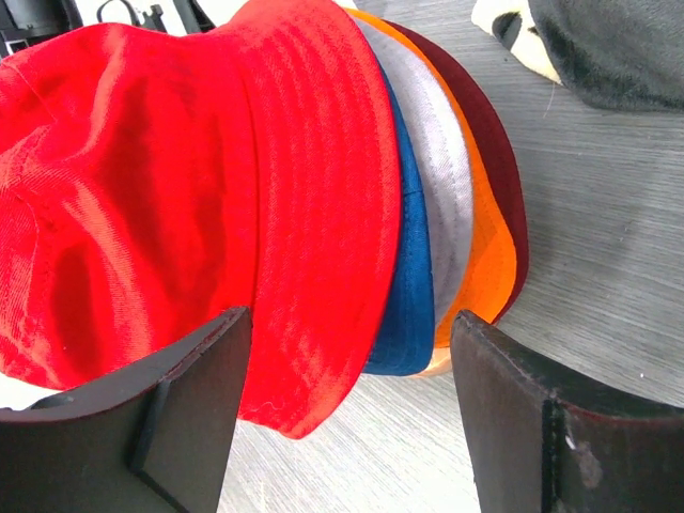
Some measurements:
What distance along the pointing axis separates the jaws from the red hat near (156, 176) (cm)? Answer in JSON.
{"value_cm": 4.2}
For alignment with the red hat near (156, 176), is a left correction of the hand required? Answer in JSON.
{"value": true}
